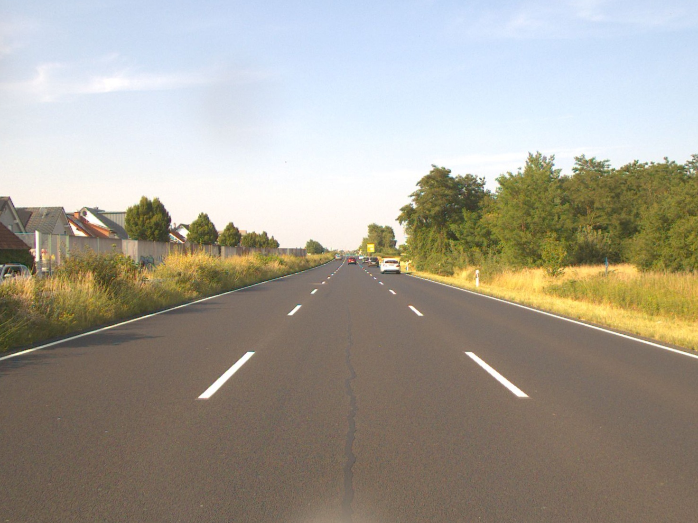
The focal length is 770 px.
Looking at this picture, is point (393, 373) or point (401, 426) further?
point (393, 373)

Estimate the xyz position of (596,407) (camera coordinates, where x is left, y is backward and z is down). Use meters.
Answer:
(-2.56, -7.90, 1.44)

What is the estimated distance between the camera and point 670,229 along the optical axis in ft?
173

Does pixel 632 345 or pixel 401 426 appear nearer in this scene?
pixel 401 426

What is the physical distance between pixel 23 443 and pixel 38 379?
11.5ft

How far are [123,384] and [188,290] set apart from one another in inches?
783

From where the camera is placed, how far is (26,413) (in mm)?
7594

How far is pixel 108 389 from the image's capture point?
350 inches

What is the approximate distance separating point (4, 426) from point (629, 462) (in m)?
5.40

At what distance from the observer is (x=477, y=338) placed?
14.6 m

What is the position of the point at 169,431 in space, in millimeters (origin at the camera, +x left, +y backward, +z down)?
(1574, -6765, 1420)

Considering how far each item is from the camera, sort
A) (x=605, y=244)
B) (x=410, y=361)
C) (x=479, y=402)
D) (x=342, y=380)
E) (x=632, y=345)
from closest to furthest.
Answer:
(x=479, y=402), (x=342, y=380), (x=410, y=361), (x=632, y=345), (x=605, y=244)

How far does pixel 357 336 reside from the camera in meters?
14.9

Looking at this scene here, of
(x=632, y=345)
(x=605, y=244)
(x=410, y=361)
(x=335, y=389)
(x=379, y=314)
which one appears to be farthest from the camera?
(x=605, y=244)

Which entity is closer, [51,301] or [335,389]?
[335,389]

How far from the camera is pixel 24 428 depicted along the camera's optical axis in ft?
22.7

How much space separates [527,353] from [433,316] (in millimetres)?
7731

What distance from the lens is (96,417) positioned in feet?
24.2

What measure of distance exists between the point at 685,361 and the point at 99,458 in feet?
29.6

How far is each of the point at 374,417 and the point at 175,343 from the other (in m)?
7.07

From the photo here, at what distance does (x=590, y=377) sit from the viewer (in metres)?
9.85

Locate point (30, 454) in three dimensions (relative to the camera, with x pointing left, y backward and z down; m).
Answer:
(2.45, -5.97, 1.42)

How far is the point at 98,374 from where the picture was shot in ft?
33.3
